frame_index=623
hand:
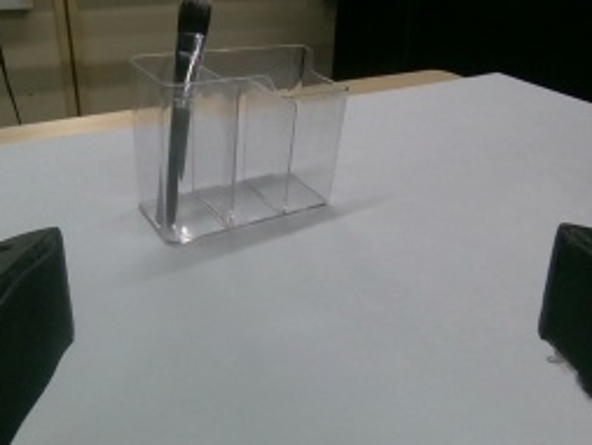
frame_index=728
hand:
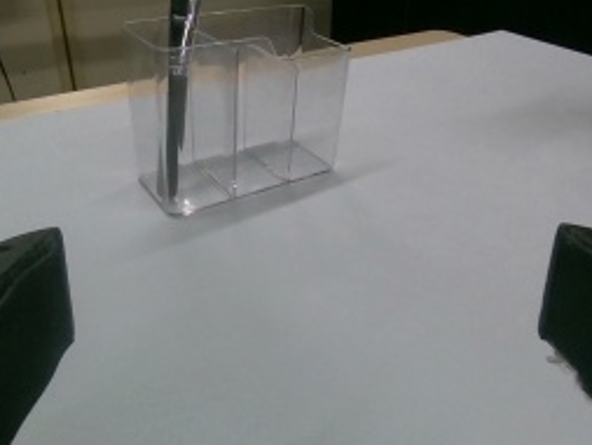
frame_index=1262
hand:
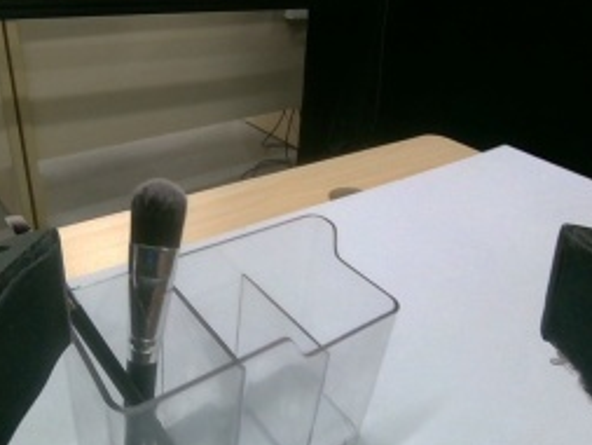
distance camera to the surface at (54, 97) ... 1.3 metres
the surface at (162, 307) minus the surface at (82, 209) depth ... -1.4 metres
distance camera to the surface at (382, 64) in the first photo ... 1.6 metres
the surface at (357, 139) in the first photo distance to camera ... 0.5 metres
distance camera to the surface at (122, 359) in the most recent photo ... 0.2 metres
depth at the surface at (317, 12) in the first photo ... 1.9 metres
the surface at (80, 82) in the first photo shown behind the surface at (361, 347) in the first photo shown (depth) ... 1.2 metres
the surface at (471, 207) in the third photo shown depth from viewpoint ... 0.5 metres
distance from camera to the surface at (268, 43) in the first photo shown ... 1.8 metres
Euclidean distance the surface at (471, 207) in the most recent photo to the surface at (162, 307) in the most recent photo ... 0.4 metres
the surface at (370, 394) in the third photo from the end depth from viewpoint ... 0.2 metres
